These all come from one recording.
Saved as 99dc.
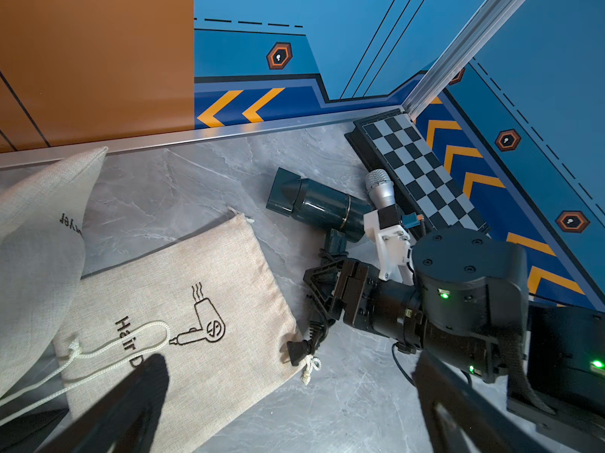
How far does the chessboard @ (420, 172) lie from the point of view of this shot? 20.9 inches
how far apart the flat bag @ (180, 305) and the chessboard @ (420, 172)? 19.3 inches
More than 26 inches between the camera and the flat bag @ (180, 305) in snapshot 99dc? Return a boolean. False
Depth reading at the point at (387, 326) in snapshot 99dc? 10.5 inches
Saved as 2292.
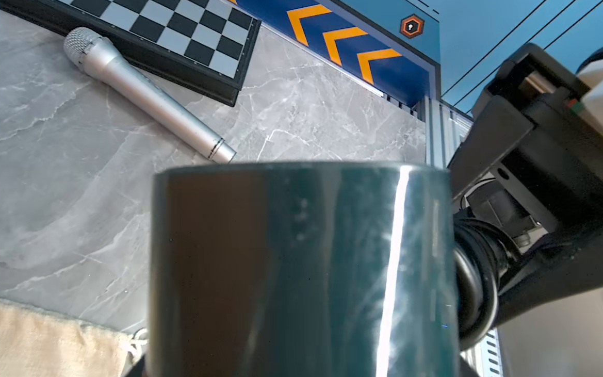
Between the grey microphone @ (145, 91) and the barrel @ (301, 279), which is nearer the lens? The barrel
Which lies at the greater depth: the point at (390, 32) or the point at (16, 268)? The point at (390, 32)
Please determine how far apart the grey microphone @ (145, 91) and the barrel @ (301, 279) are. 16.6 inches
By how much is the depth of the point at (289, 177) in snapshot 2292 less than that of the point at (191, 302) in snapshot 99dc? 10.1 inches
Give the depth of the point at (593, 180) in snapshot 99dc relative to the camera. 19.6 inches
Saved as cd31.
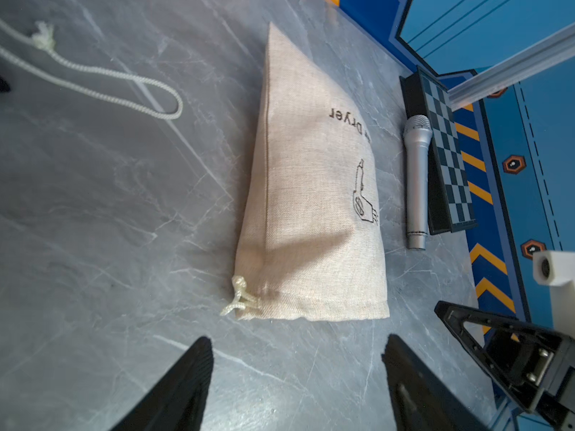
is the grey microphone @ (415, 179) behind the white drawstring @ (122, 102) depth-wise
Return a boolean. True
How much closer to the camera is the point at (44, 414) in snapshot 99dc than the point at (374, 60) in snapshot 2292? 18.9 inches
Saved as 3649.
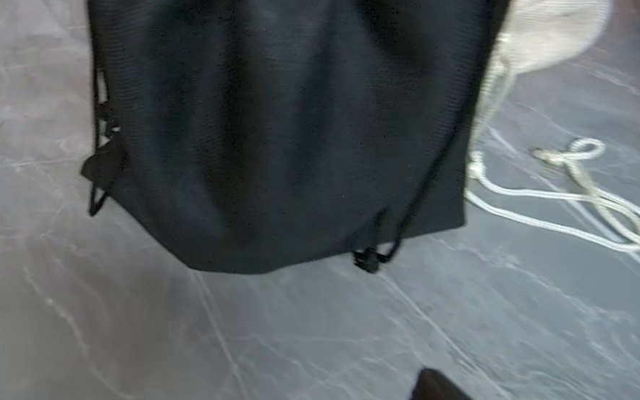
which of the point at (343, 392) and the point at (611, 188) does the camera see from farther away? The point at (611, 188)
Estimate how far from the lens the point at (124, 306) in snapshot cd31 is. 6.7 inches
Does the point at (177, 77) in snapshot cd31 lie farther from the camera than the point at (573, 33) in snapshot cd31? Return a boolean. False
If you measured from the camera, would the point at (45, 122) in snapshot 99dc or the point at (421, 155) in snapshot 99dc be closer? The point at (45, 122) in snapshot 99dc
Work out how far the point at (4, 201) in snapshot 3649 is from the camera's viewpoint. 9.4 inches
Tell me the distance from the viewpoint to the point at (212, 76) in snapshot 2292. 18.2 inches
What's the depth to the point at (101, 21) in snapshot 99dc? 10.2 inches
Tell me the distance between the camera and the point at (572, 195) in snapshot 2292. 6.3 inches
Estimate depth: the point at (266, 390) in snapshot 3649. 9.1 inches
